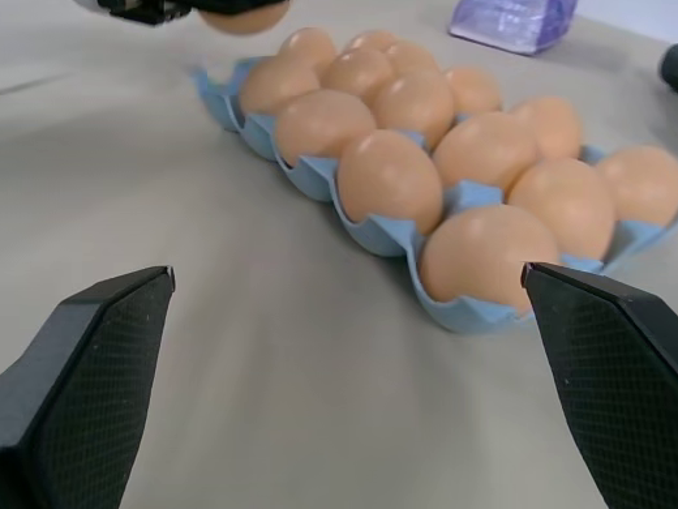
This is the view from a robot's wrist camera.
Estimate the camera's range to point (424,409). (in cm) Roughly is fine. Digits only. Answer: 16
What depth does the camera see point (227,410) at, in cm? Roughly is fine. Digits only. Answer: 15
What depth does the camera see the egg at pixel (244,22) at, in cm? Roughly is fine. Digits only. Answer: 26
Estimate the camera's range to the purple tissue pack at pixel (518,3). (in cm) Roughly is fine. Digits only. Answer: 52
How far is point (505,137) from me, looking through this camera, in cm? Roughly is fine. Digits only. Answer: 22
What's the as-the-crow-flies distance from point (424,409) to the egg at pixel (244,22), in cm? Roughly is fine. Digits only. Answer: 21
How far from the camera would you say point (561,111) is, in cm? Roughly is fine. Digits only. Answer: 26
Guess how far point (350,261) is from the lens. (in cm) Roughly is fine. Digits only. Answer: 22
